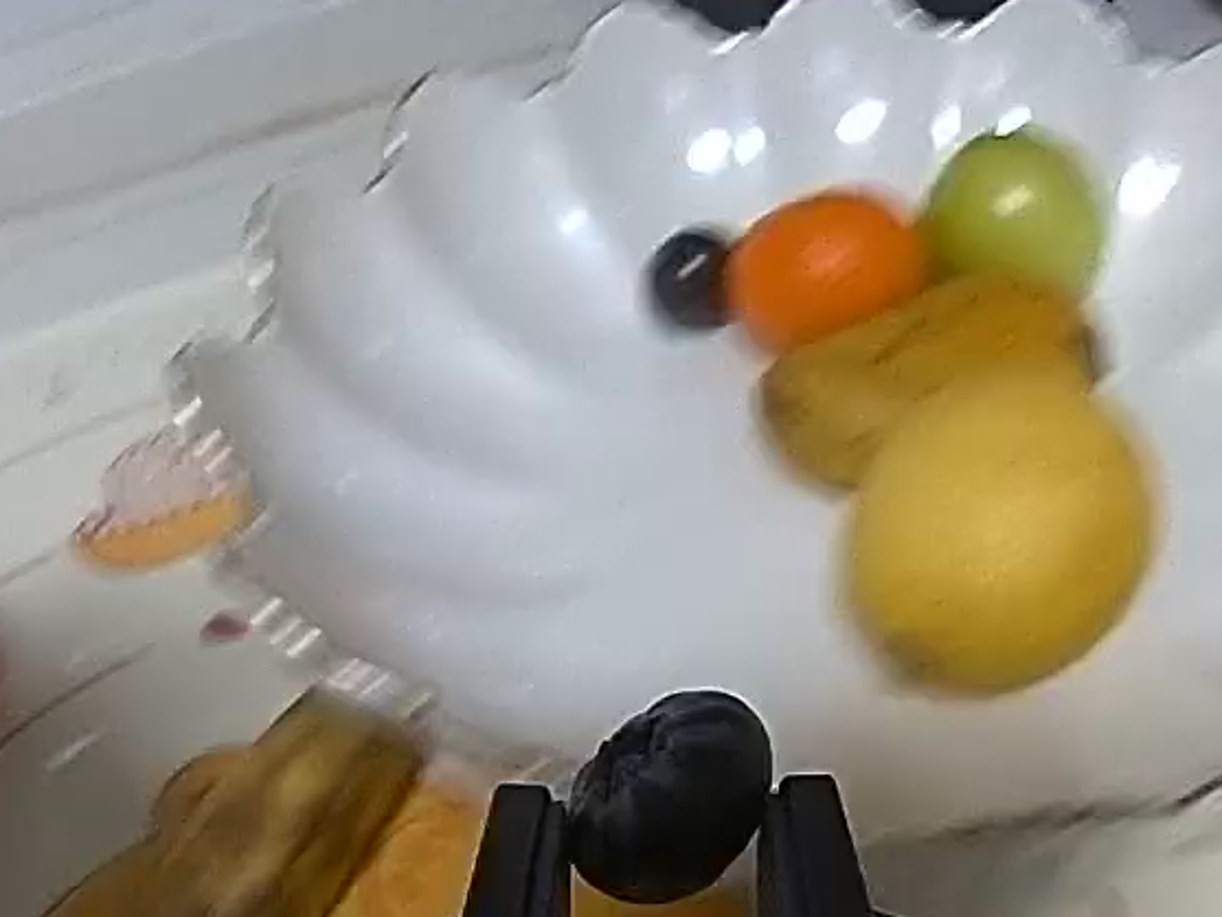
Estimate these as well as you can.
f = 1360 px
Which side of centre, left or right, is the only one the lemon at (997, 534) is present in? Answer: right
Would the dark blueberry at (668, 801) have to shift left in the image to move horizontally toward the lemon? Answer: no
